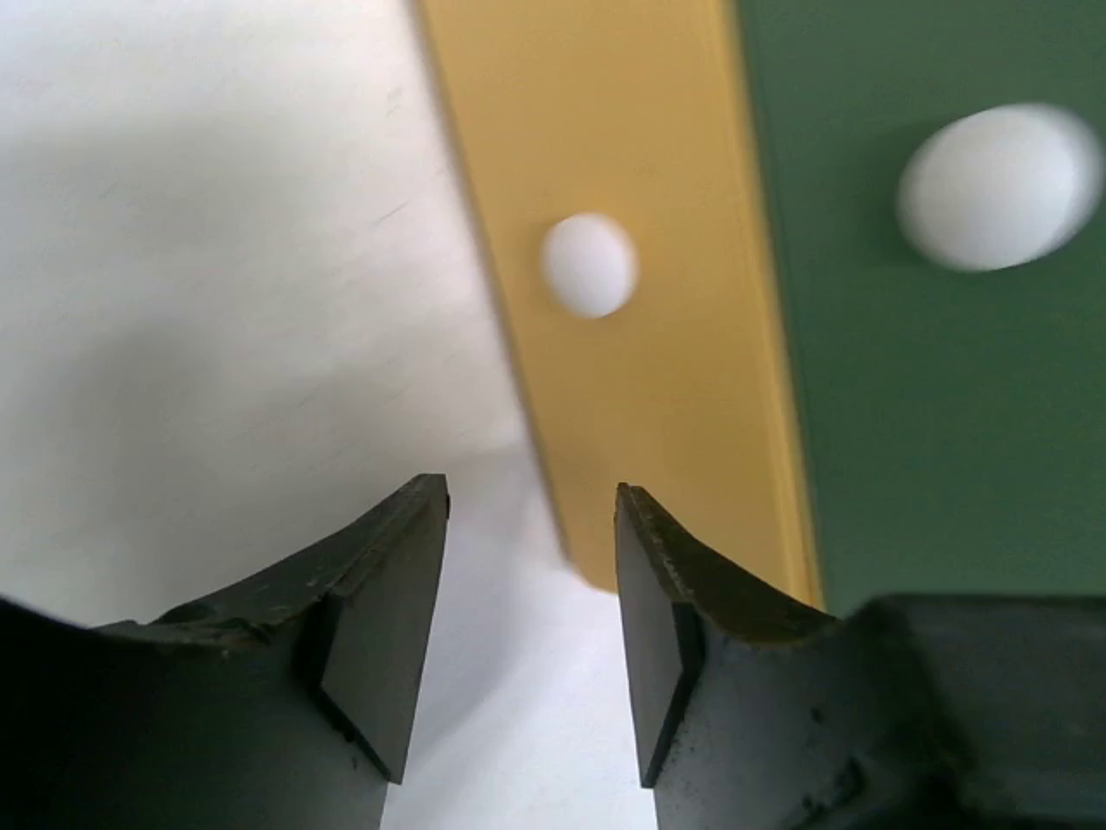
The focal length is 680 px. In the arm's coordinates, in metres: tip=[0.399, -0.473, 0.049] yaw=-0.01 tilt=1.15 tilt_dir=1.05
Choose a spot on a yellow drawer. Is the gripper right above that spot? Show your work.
Yellow drawer: at (640, 346)
Going straight down, the gripper lands at: (447, 490)
Offset right in the image ≈ 0.015 m
Offset up in the image ≈ 0.033 m
Image right, in the arm's axes = (cos(yaw), sin(yaw)) = (cos(-0.01), sin(-0.01)) = (1.000, -0.010)
Image up, in the arm's axes = (-sin(yaw), cos(yaw)) = (0.010, 1.000)
Move = offset right × image right + offset up × image up = 0.015 × (1.000, -0.010) + 0.033 × (0.010, 1.000) = (0.015, 0.033) m
Goal = tip + move = (0.399, -0.473) + (0.015, 0.033) = (0.414, -0.440) m
Length of the move = √(0.015² + 0.033²) = 0.036 m
Lined up (within 0.02 m)? 0.036 ≥ 0.02, so no
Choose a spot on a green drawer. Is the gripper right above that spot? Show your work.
Green drawer: at (934, 398)
Going straight down, the gripper lands at: (447, 490)
Offset right in the image ≈ 0.021 m
Offset up in the image ≈ 0.020 m
Image right, in the arm's axes = (cos(yaw), sin(yaw)) = (cos(-0.01), sin(-0.01)) = (1.000, -0.010)
Image up, in the arm's axes = (-sin(yaw), cos(yaw)) = (0.010, 1.000)
Move = offset right × image right + offset up × image up = 0.021 × (1.000, -0.010) + 0.020 × (0.010, 1.000) = (0.021, 0.020) m
Goal = tip + move = (0.399, -0.473) + (0.021, 0.020) = (0.420, -0.453) m
Length of the move = √(0.021² + 0.020²) = 0.029 m
Lined up (within 0.02 m)? 0.029 ≥ 0.02, so no
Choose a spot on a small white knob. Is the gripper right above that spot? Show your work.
Small white knob: at (588, 263)
Going straight down, the gripper lands at: (447, 490)
Offset right in the image ≈ 0.002 m
Offset up in the image ≈ 0.049 m
Image right, in the arm's axes = (cos(yaw), sin(yaw)) = (cos(-0.01), sin(-0.01)) = (1.000, -0.010)
Image up, in the arm's axes = (-sin(yaw), cos(yaw)) = (0.010, 1.000)
Move = offset right × image right + offset up × image up = 0.002 × (1.000, -0.010) + 0.049 × (0.010, 1.000) = (0.002, 0.049) m
Goal = tip + move = (0.399, -0.473) + (0.002, 0.049) = (0.401, -0.424) m
Length of the move = √(0.002² + 0.049²) = 0.049 m
Lined up (within 0.02 m)? 0.049 ≥ 0.02, so no
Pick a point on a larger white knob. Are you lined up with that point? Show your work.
Larger white knob: at (1001, 184)
Going straight down, the gripper lands at: (447, 490)
Offset right in the image ≈ 0.000 m
Offset up in the image ≈ 0.047 m
Image right, in the arm's axes = (cos(yaw), sin(yaw)) = (cos(-0.01), sin(-0.01)) = (1.000, -0.010)
Image up, in the arm's axes = (-sin(yaw), cos(yaw)) = (0.010, 1.000)
Move = offset right × image right + offset up × image up = 0.000 × (1.000, -0.010) + 0.047 × (0.010, 1.000) = (0.000, 0.047) m
Goal = tip + move = (0.399, -0.473) + (0.000, 0.047) = (0.399, -0.426) m
Length of the move = √(0.000² + 0.047²) = 0.047 m
Lined up (within 0.02 m)? 0.047 ≥ 0.02, so no
